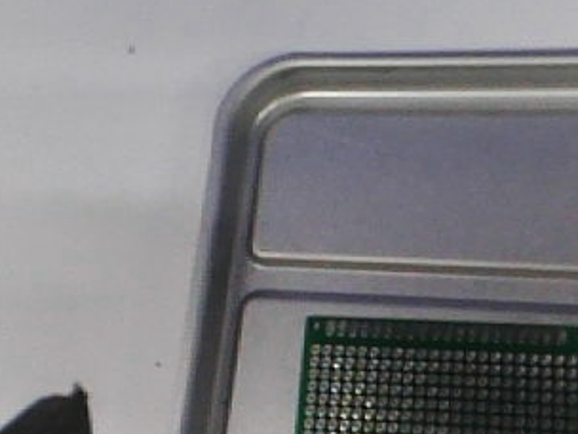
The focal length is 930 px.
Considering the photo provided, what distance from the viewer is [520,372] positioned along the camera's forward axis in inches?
7.44

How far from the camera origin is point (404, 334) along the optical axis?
19.8 cm

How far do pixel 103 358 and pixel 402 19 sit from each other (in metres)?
0.106

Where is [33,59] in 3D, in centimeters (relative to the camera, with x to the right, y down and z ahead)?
(-6.6, -4.1, 25.0)

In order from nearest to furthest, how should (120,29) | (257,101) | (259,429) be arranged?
1. (259,429)
2. (257,101)
3. (120,29)

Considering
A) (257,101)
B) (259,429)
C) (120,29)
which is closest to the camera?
(259,429)

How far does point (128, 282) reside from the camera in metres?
0.223

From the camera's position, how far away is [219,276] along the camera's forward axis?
213 millimetres

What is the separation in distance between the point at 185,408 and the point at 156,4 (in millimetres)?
105

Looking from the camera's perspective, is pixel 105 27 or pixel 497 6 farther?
pixel 105 27

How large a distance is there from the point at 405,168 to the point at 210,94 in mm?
55

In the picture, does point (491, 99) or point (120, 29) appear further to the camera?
point (120, 29)

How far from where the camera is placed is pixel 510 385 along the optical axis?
18.9 centimetres

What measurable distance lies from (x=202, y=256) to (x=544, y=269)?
7.6 cm

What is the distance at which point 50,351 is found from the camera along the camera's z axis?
223 mm

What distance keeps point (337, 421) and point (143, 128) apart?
8.8 cm

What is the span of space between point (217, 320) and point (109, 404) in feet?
0.102

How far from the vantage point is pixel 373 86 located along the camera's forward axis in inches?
8.55

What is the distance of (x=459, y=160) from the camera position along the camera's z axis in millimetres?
208

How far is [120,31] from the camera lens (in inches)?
9.67

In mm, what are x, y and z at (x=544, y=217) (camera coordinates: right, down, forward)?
(55, 0, 199)

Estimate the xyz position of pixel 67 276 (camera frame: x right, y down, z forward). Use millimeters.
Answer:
(-52, 14, 228)

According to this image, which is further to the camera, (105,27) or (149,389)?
(105,27)
